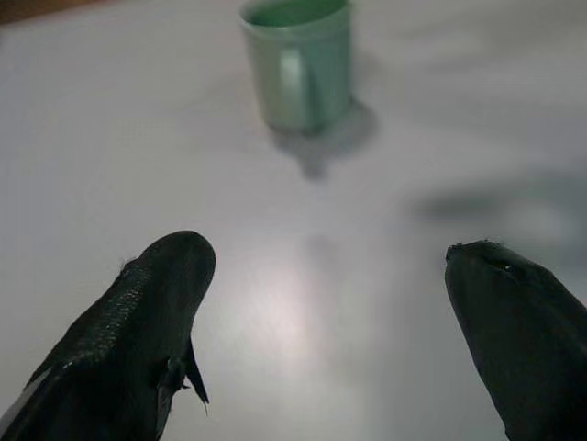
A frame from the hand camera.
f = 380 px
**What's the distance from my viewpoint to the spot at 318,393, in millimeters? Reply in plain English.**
It's roughly 179 mm from the lens.

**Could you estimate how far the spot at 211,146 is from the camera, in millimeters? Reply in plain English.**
I'd estimate 290 mm.

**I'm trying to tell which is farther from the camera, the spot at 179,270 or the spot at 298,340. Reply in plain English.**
That would be the spot at 298,340.

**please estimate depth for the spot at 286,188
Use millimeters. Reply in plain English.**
It's 257 mm away.

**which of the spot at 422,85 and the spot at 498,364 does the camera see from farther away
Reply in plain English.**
The spot at 422,85 is the farther one.

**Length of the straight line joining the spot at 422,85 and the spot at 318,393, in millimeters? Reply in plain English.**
They're about 246 mm apart.

